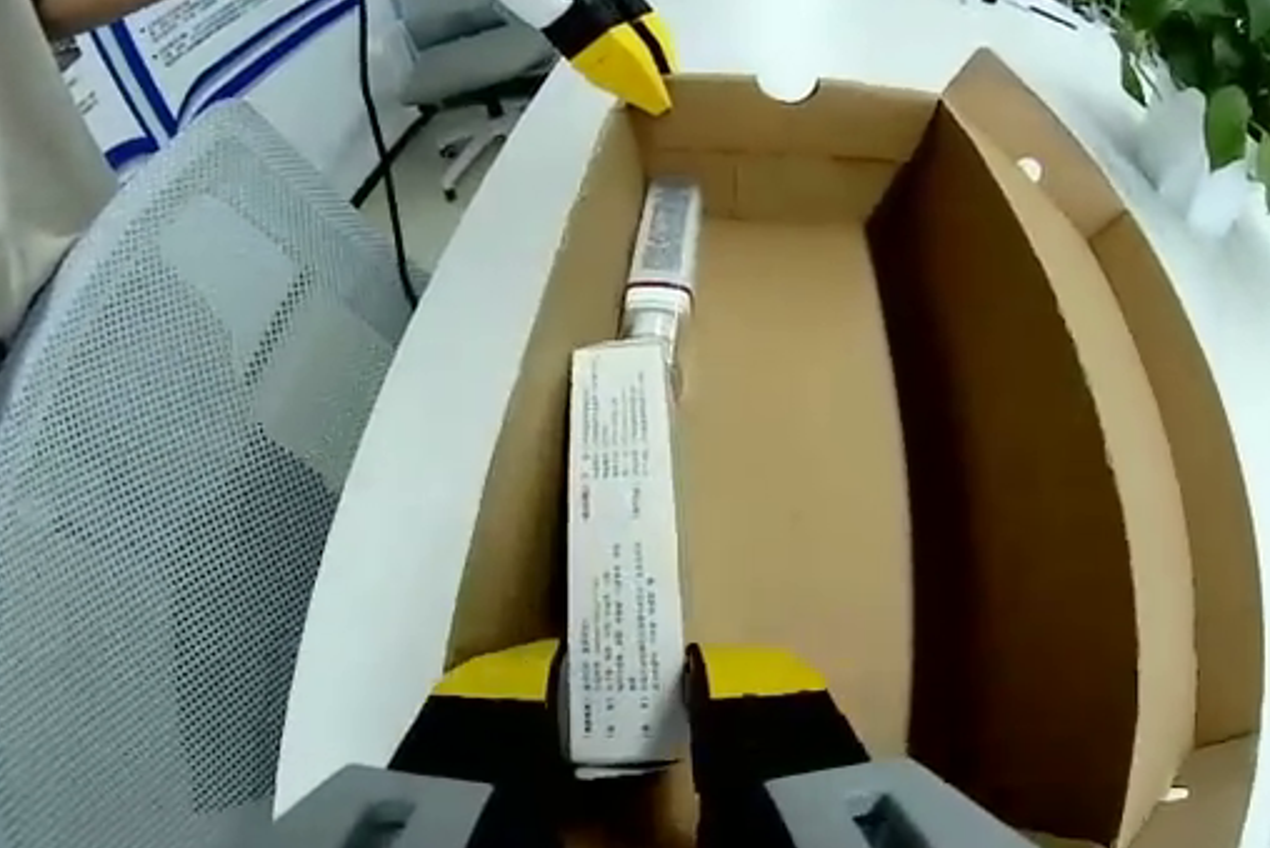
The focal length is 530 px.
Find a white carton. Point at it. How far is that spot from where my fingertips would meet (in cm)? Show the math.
Where the fingertips would meet: pixel (671, 628), depth: about 12.8 cm
White carton: pixel (628, 636), depth: about 11.0 cm
Ahead = object depth - fingertip depth = 11.0 - 12.8 = -1.8 cm
Right of the fingertips: about -1.1 cm
Down from the fingertips: about -0.6 cm
Distance = sqrt(ahead^2 + right^2 + down^2) = sqrt((-1.8)^2 + (-1.1)^2 + (-0.6)^2) = 2.2 cm
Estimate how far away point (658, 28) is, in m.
0.20
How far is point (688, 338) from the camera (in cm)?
23.0
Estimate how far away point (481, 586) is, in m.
0.11
